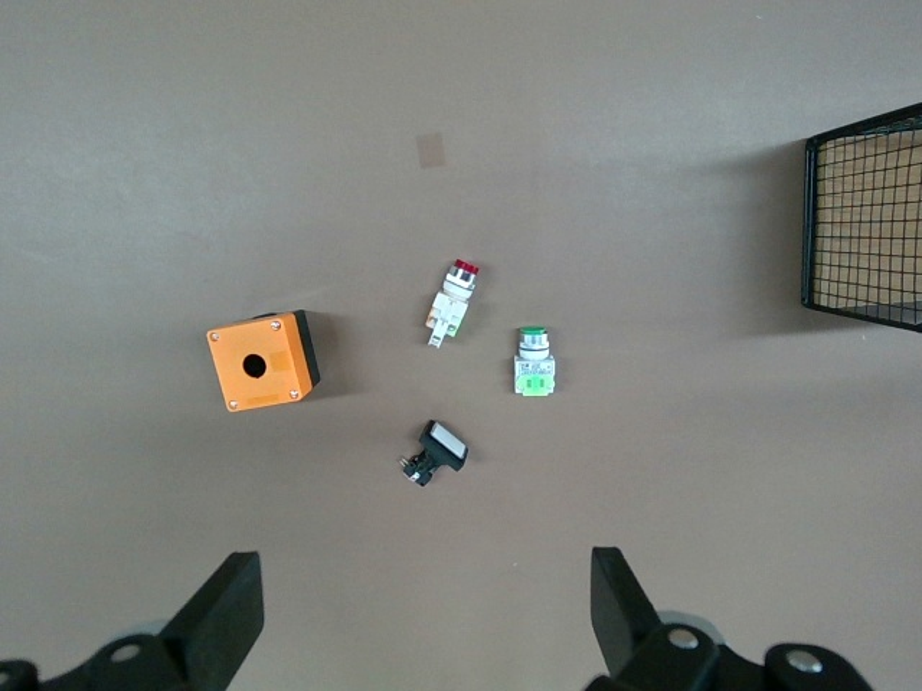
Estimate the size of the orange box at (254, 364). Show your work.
True size ≈ 8.7 cm
Endpoints: (218, 373), (313, 350)
Apparent size = sqrt((313 - 218)^2 + (373 - 350)^2) = 98 px
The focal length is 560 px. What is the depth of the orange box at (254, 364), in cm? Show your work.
Distance from the camera = focal length * true size / apparent size = 560 * 8.7 / 98 = 49.7 cm
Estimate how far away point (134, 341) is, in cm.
56.3
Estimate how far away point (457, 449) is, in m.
0.56
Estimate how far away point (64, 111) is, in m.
0.52
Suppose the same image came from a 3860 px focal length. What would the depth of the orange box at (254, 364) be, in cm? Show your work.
Distance from the camera = focal length * true size / apparent size = 3860 * 8.7 / 98 = 342.7 cm
